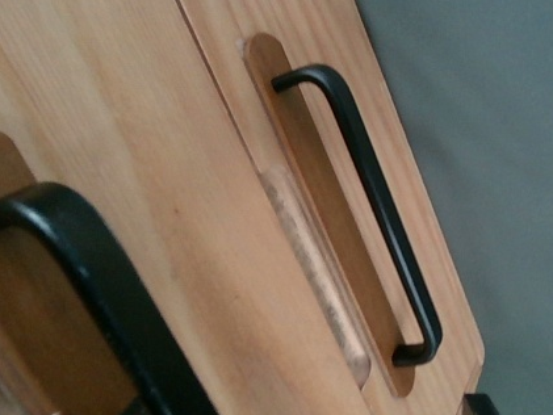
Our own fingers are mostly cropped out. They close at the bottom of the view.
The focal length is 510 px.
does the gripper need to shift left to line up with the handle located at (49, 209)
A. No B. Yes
B

